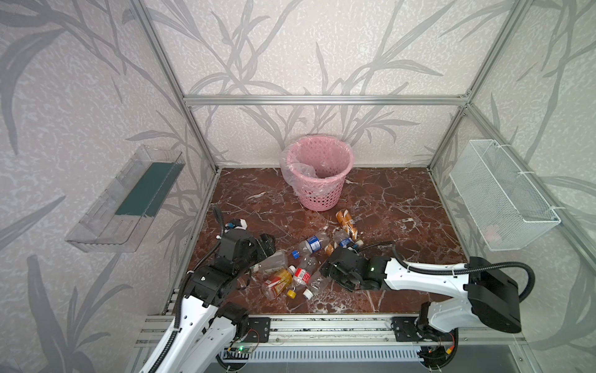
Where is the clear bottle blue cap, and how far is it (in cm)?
(314, 243), 89.4 cm
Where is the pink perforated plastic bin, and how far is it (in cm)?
(318, 166), 111.0 cm
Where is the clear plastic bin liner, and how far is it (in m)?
(309, 163), 1.087 m
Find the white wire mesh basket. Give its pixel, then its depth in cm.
(497, 209), 81.7 cm
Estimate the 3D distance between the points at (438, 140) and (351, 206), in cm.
57.4
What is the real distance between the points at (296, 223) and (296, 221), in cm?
1.0
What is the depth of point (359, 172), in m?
1.227
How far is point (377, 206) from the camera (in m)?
1.077
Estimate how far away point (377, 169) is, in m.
1.245
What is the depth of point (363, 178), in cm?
119.2
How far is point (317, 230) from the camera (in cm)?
99.7
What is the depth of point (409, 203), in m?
1.092
